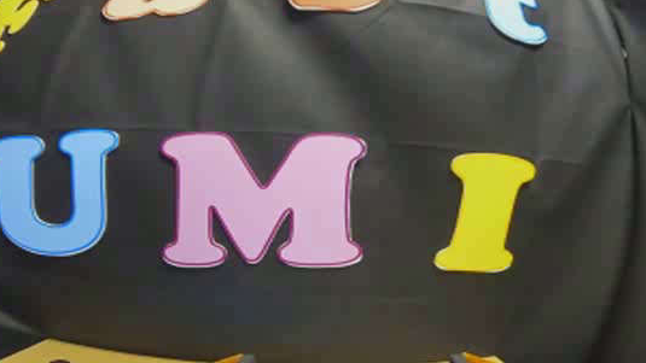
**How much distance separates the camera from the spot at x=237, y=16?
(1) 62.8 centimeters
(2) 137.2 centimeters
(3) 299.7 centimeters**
1

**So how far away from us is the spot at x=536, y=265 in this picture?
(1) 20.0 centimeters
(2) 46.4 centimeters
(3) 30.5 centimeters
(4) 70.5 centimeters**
4

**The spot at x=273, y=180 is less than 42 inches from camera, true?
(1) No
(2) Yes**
2

